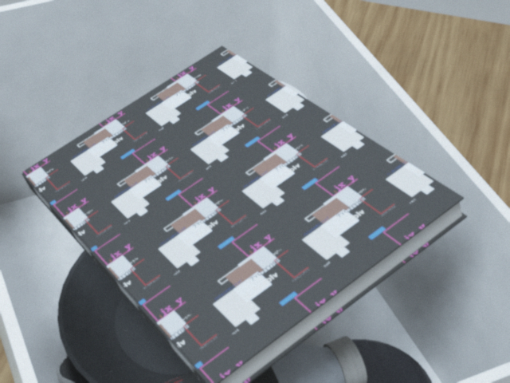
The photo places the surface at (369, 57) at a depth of 59.8 centimetres.
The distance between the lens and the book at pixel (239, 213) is 50.7 centimetres.
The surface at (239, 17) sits 71.4 centimetres from the camera.
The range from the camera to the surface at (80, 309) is 62.9 centimetres.
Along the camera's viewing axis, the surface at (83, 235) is 52.8 centimetres out.
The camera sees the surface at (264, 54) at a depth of 74.8 centimetres.
